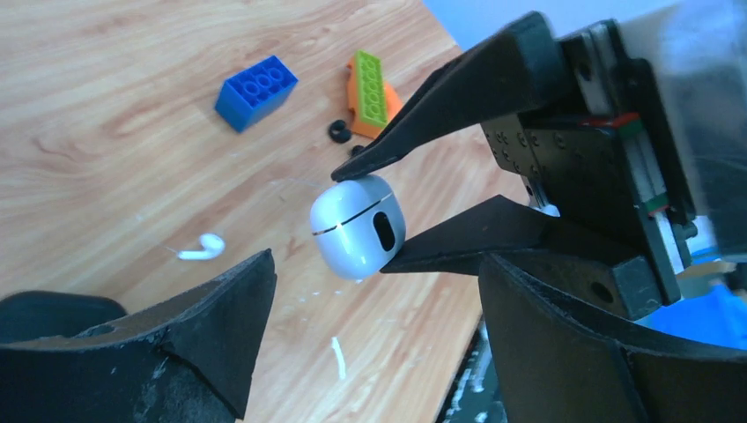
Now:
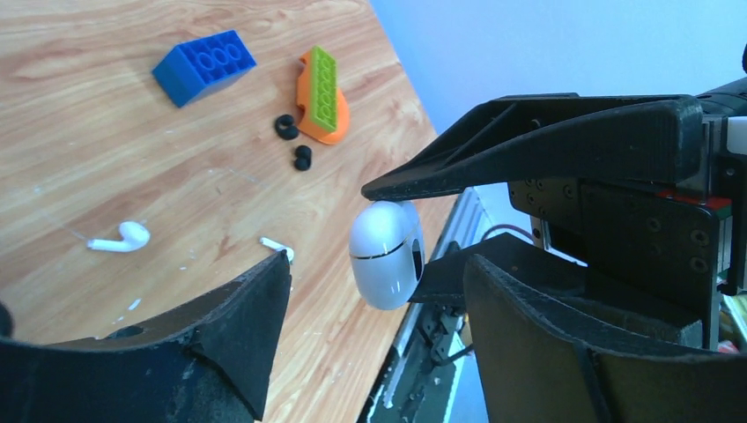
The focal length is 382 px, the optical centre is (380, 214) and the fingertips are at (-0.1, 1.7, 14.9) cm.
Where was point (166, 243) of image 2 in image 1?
[241, 248]
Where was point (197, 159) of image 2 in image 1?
[260, 174]
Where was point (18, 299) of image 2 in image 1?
[133, 302]
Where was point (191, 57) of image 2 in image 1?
[239, 88]
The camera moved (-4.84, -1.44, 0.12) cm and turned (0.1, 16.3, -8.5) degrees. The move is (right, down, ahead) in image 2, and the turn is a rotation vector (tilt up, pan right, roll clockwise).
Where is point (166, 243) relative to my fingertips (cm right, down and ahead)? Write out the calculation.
In image 1: (241, 248)
Lens distortion: small
Corrected for the turn = (241, 248) rotated by (-0.1, -16.3, 8.5) degrees = (95, 221)
Parallax in x = 95 − 166 = -71 px
Pixels from centre = 95 − 380 = -285 px
Depth = (focal length × move right − pixels from centre × move ahead) ÷ parallax = (382 × (-4.84) − (-285) × 0.12) ÷ (-71) = (-1848.88 − (-34.2)) ÷ (-71) = -1814.68 ÷ (-71) = 25.6 cm
Right of the camera ≈ -14.5 cm
Down from the camera ≈ 1.9 cm
Offset = (right, down, depth) − fingertips = (-14.5, 1.9, 25.6) − (-0.1, 1.7, 14.9) = (-14.4, 0.2, 10.7) cm
Between the fingers? no
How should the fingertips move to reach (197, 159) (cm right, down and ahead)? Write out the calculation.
In image 1: (260, 174)
Lens distortion: small
Corrected for the turn = (260, 174) rotated by (-0.1, -16.3, 8.5) degrees = (134, 140)
Parallax in x = 134 − 197 = -63 px
Pixels from centre = 134 − 380 = -246 px
Depth = (focal length × move right − pixels from centre × move ahead) ÷ parallax = (382 × (-4.84) − (-246) × 0.12) ÷ (-63) = (-1848.88 − (-29.52)) ÷ (-63) = -1819.36 ÷ (-63) = 28.9 cm
Right of the camera = (x − centre x) × depth ÷ focal length = (197 − 380) × 28.9 ÷ 382 = -13.8 cm
Down from the camera = (y − centre y) × depth ÷ focal length = (159 − 214) × 28.9 ÷ 382 = -4.2 cm
Offset = (right, down, depth) − fingertips = (-13.8, -4.2, 28.9) − (-0.1, 1.7, 14.9) = (-13.7, -5.9, 14.0) cm
Between the fingers? no
